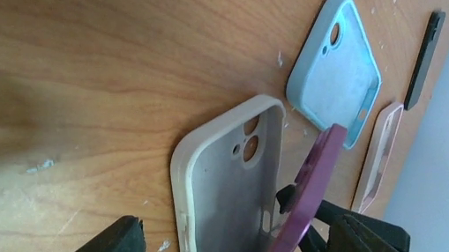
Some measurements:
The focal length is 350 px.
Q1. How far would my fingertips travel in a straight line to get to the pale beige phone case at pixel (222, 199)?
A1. It's 9.0 cm.

